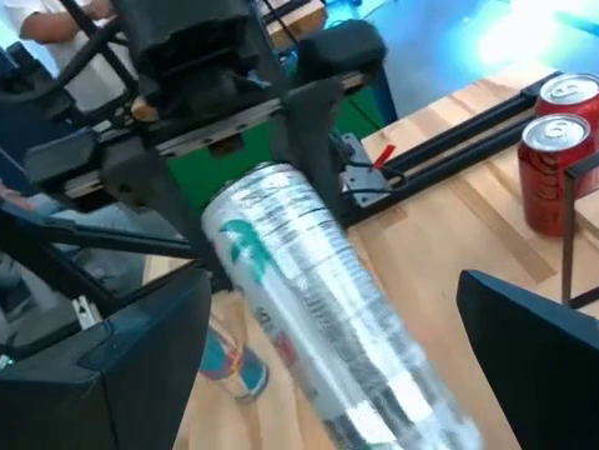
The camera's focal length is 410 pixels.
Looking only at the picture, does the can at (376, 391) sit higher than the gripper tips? no
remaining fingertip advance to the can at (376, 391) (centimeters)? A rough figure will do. 3
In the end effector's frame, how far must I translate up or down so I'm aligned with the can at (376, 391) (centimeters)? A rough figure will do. 6 down
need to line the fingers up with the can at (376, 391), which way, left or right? right
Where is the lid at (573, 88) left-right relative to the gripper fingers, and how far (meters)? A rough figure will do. 0.26 right
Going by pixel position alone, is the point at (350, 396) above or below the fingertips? below
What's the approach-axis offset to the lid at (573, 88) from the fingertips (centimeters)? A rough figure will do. 34
